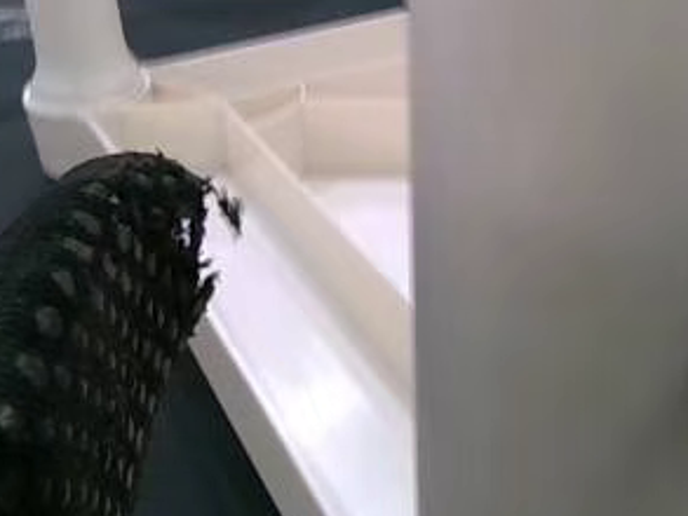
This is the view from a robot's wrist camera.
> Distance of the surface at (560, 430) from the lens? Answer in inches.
3.5
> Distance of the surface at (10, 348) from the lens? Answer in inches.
2.6
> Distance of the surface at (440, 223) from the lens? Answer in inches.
3.4
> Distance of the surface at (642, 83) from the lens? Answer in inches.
2.9
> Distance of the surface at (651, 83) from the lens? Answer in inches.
2.9
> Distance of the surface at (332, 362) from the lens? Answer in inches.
10.9
